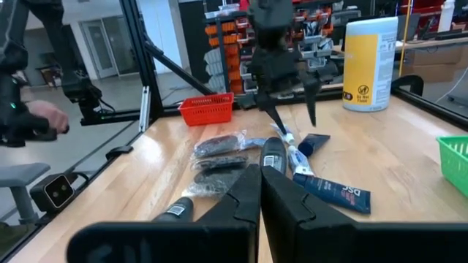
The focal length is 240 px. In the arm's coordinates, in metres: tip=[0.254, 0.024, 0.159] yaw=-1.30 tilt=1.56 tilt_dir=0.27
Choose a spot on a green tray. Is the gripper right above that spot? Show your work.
Green tray: at (452, 143)
Where the gripper would land: below the picture
Error right in the picture ≈ 0.281 m
Error up in the picture ≈ 0.211 m
Picture right, in the arm's axes = (cos(yaw), sin(yaw)) = (cos(-1.30), sin(-1.30)) = (0.267, -0.964)
Picture up, in the arm's axes = (-sin(yaw), cos(yaw)) = (0.964, 0.267)
Move = error right * picture right + error up * picture up = 0.281 * (0.267, -0.964) + 0.211 * (0.964, 0.267) = (0.278, -0.215) m
New position = tip + move = (0.254, 0.024) + (0.278, -0.215) = (0.532, -0.191) m
Length of the move = sqrt(0.278^2 + (-0.215)^2) = 0.351 m
Lined up (within 0.02 m)? 0.351 >= 0.02, so no
